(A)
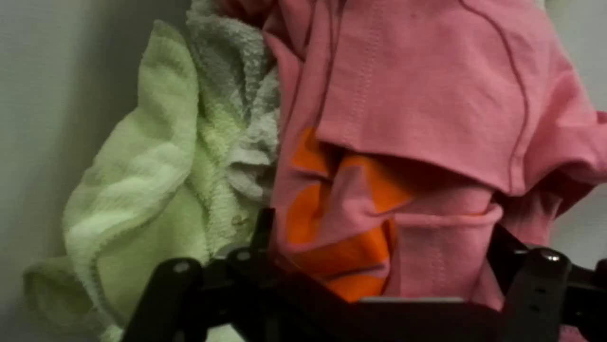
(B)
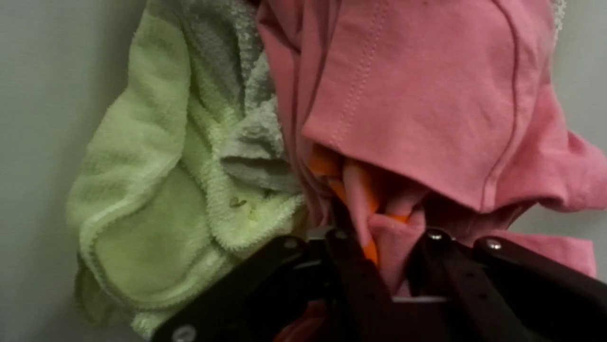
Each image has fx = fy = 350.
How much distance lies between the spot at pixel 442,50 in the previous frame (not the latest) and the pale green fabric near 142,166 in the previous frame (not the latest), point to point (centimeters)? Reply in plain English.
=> They're about 12.9 centimeters apart.
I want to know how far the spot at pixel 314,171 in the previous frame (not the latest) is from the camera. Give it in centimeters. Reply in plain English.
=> Somewhere near 14.7 centimeters.
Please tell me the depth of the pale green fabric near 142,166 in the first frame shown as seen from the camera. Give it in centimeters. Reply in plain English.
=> Maybe 14.2 centimeters.
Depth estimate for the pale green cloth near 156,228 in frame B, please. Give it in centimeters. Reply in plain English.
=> The pale green cloth near 156,228 in frame B sits about 15.1 centimeters away.
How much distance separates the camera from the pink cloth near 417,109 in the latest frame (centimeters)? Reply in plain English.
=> Maybe 12.6 centimeters.
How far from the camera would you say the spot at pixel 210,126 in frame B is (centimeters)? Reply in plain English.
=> That's 16.1 centimeters.
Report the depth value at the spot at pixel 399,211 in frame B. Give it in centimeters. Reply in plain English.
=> I'd say 13.5 centimeters.
